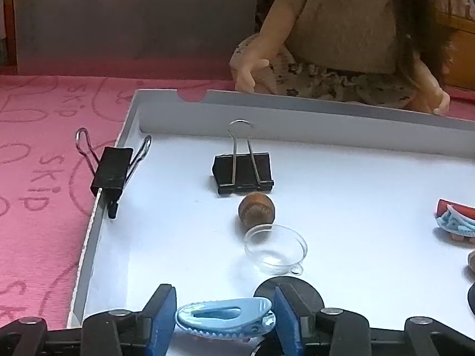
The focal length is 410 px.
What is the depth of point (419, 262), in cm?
21.4
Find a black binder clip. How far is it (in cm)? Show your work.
Pixel: (246, 174)
Edges: (214, 162), (267, 153)
Span in the image = sqrt((267 - 214)^2 + (162 - 153)^2) = 54 px
Physical span: about 3.3 cm
Depth = focal length * physical span / span in the image = 410 * 3.3 / 54 = 25.1 cm
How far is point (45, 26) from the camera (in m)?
0.337
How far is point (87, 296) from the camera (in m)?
0.151
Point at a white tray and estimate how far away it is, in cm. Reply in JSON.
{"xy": [362, 177], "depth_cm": 26.9}
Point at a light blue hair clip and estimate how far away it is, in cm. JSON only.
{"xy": [240, 318], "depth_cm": 15.1}
